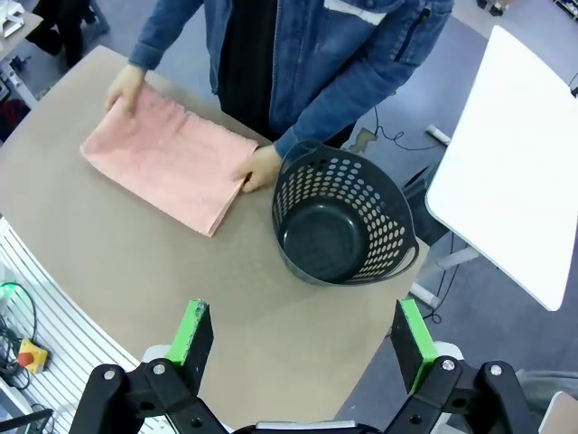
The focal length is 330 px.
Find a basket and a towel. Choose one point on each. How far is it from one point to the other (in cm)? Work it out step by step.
Basket: pixel (343, 218), depth ≈ 74.7 cm
Towel: pixel (167, 158), depth ≈ 73.3 cm
Difference in the image plane ≈ 44.0 cm
Depth difference = 74.7 − 73.3 = 1.4 cm
Straight-line distance = √(difference in the image plane² + depth difference²) = √(44.0² + 1.4²) = 44.0 cm
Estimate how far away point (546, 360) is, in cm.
156.0
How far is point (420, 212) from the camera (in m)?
1.485
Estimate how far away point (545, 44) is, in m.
2.473
